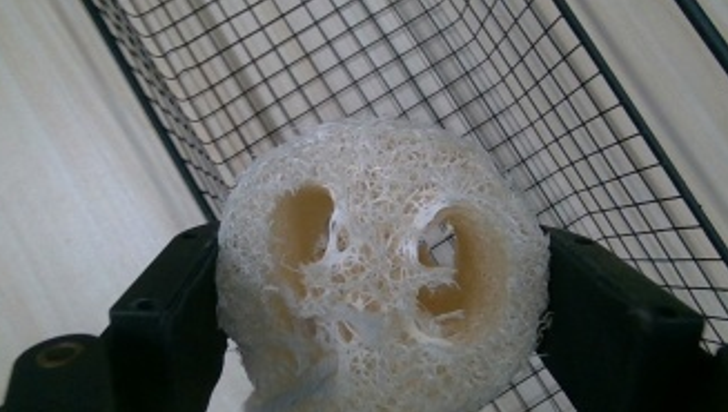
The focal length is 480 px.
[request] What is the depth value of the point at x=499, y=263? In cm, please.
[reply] 8 cm
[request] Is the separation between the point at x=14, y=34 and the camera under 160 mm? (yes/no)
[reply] No
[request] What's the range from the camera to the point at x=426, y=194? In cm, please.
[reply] 8 cm
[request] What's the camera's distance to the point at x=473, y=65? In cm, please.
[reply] 25 cm
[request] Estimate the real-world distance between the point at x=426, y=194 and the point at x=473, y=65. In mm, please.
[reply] 190 mm
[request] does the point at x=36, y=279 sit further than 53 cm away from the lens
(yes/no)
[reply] No
